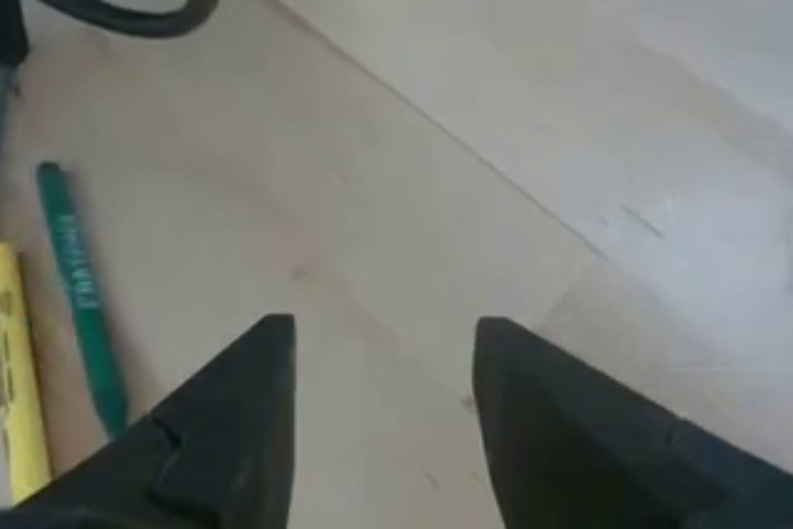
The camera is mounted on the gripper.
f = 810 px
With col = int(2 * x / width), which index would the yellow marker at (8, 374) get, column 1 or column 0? Column 0.
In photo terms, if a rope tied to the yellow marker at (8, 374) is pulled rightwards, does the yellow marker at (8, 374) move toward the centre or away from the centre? Toward the centre.
